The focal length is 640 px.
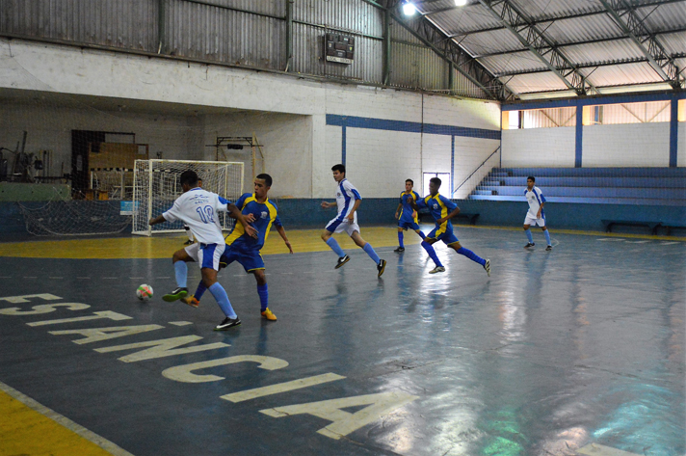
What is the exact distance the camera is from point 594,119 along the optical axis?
34812 mm

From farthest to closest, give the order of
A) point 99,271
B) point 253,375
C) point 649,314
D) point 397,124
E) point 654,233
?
point 397,124 → point 654,233 → point 99,271 → point 649,314 → point 253,375

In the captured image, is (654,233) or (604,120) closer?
(654,233)

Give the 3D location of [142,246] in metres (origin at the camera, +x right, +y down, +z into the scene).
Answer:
(-5.82, 0.53, 18.67)

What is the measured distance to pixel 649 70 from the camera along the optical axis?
31281mm

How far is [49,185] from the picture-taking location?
22.5 meters

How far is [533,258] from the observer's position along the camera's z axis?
1675 centimetres

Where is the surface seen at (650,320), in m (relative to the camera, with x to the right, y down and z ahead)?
(4.22, 1.27, 8.84)

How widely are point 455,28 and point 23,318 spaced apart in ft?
97.9

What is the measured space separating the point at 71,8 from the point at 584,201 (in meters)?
24.2

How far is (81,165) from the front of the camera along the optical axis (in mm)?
28312

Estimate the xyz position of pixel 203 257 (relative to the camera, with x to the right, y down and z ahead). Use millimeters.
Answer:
(-1747, 375, 8094)

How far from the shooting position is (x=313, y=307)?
31.6 feet

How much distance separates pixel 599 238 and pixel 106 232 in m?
18.2

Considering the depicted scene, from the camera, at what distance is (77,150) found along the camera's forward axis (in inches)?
1110

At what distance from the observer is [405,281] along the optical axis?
40.7 ft

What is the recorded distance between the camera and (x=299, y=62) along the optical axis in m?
29.1

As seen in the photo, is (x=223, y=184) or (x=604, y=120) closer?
(x=223, y=184)

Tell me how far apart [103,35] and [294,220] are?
10.8m

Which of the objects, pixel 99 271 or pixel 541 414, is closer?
pixel 541 414

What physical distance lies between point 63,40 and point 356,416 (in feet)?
70.9

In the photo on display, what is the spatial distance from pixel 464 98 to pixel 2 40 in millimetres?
23444

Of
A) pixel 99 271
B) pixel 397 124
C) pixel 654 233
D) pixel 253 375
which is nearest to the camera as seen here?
pixel 253 375
